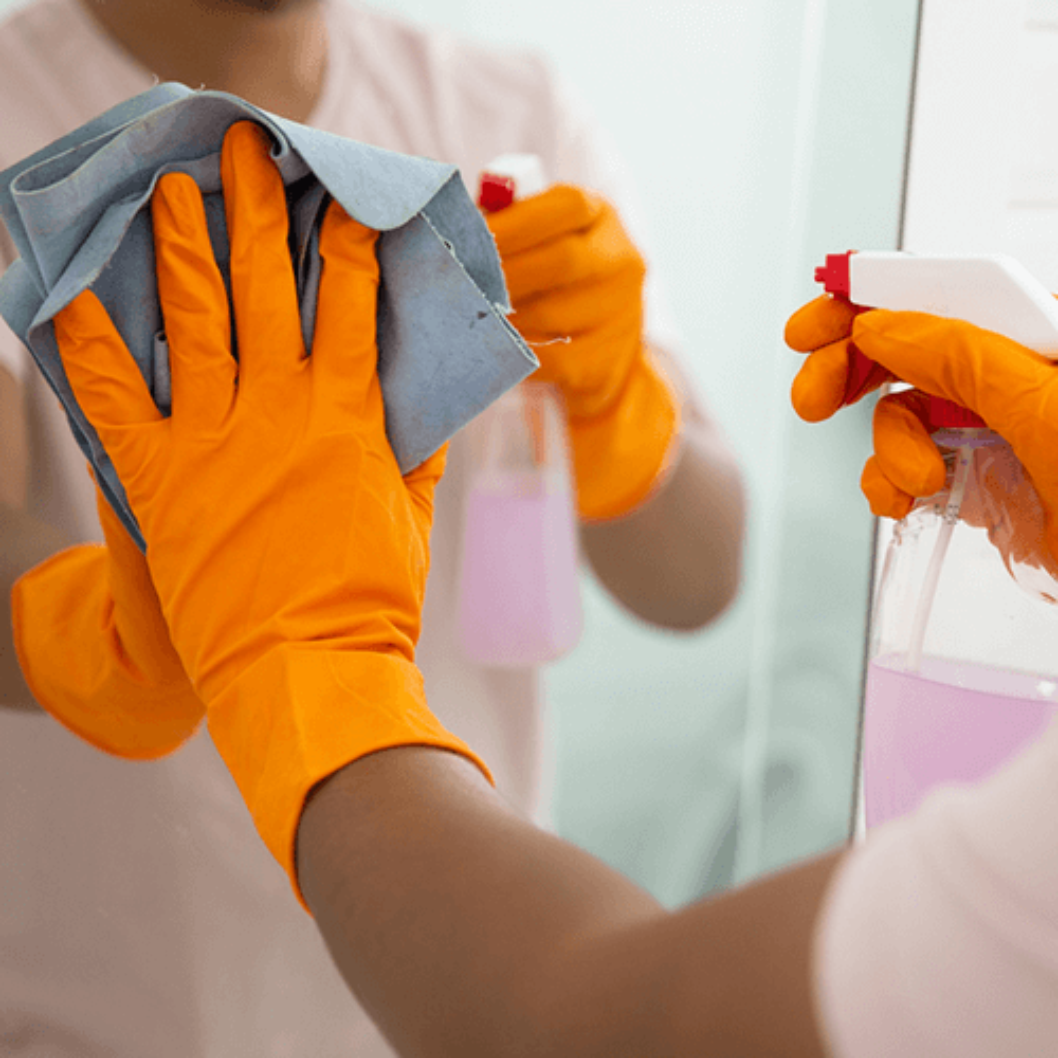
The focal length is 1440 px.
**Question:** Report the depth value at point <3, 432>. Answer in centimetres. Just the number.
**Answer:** 64.1

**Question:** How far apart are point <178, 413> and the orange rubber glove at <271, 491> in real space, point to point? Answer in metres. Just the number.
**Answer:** 0.044

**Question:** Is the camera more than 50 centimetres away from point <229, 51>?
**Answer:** Yes.

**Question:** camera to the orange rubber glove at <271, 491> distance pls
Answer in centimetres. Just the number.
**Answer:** 51.3

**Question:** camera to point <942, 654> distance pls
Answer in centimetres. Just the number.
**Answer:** 54.7

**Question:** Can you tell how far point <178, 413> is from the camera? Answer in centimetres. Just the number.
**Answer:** 51.6

